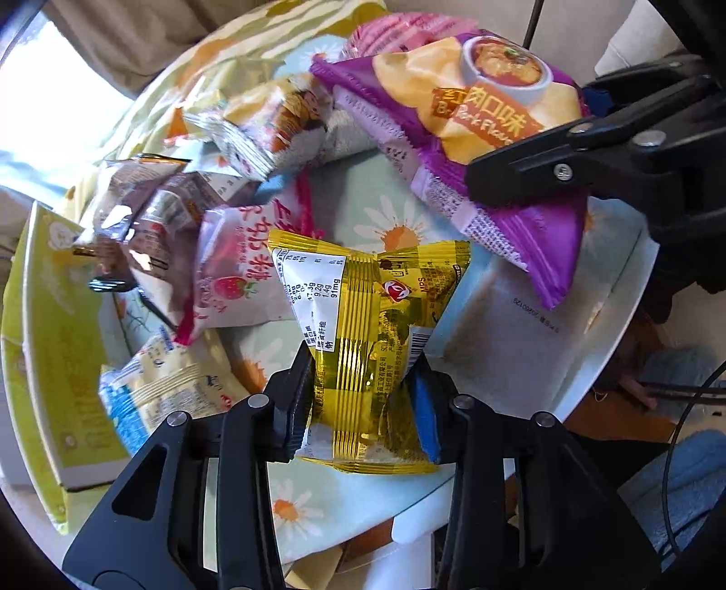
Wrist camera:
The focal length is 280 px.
The point at (x=169, y=477) — depth? 4.4 centimetres
How far off is the point at (x=331, y=506) from whoever took this picture? 15.5 centimetres
Looking from the camera, how much further away is the point at (x=269, y=312) than the point at (x=303, y=363)? 8.6 centimetres
depth from camera for the point at (x=418, y=343) 9.5 centimetres
Depth estimate for the point at (x=438, y=293), please. 9.5 centimetres
What is the direct line distance between the point at (x=438, y=293) and the point at (x=418, y=343)? 1.9 centimetres
Give me the depth of the point at (x=361, y=418). 9.4 centimetres
Estimate the true distance between the point at (x=331, y=506) and the point at (x=269, y=312). 15.2 centimetres
